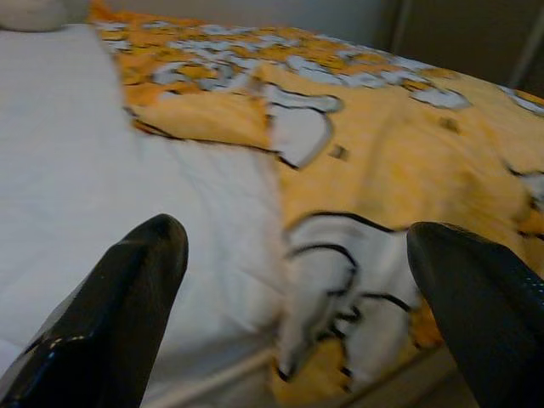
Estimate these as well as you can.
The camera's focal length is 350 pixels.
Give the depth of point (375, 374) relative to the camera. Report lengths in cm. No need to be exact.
From where the picture was taken, point (375, 374) is about 39 cm away.
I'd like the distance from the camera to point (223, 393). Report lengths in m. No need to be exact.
The distance between the lens and point (223, 393) is 0.30 m.
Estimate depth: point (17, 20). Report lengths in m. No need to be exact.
The distance between the lens and point (17, 20) is 0.91 m.
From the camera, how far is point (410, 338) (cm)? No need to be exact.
The estimated depth of point (410, 338) from the camera is 41 cm.
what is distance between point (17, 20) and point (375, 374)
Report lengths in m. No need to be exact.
A straight line from point (17, 20) to point (375, 374) would be 1.16 m long.
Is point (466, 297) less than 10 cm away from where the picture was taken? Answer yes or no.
yes
